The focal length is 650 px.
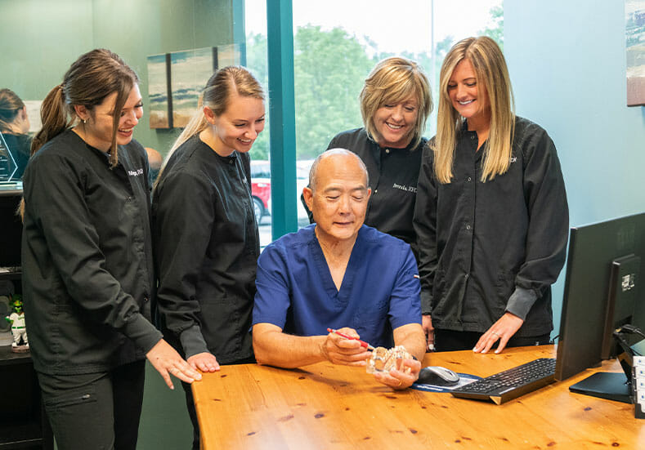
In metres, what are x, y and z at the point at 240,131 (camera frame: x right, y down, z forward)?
(-0.28, -0.32, 2.20)

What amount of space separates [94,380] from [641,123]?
215 cm

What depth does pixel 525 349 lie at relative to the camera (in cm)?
216

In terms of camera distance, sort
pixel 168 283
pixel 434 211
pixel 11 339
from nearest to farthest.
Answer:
pixel 168 283
pixel 434 211
pixel 11 339

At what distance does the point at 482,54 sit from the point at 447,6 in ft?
10.2

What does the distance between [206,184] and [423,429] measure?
106cm

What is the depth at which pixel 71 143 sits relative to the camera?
203 cm

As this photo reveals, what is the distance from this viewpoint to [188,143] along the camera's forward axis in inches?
89.1

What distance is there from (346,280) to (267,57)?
177 centimetres

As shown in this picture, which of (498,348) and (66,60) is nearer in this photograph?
(498,348)

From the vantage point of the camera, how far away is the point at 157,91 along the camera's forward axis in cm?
339

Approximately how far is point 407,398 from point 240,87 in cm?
114

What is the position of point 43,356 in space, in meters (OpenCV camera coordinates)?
(-0.86, 0.41, 2.03)

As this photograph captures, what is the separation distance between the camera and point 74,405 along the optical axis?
6.66 ft

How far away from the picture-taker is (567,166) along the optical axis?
9.52 ft

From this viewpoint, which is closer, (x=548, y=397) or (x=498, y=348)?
(x=548, y=397)

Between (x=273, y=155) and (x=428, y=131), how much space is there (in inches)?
87.7

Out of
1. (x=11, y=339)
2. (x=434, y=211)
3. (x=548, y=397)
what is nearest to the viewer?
(x=548, y=397)

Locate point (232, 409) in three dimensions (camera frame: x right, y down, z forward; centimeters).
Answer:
(-23, 47, 167)

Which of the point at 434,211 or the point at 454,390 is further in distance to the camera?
the point at 434,211

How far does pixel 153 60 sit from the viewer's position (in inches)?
133

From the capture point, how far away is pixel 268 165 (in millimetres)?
3592

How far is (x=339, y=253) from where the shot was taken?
2.17 m
